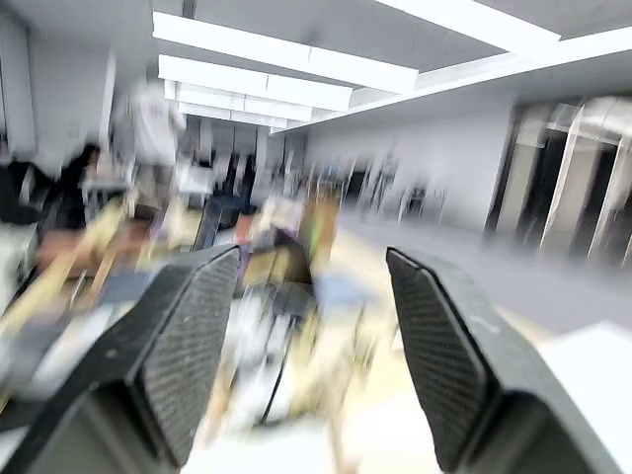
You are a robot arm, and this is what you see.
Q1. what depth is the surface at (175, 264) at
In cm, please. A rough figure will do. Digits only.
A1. 7

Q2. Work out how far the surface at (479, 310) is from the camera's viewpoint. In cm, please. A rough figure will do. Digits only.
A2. 6

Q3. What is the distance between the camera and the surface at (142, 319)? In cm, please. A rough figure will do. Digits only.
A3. 6

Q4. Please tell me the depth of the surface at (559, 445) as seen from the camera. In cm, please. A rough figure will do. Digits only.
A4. 4

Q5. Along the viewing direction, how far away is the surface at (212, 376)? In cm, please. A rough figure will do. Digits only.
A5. 8

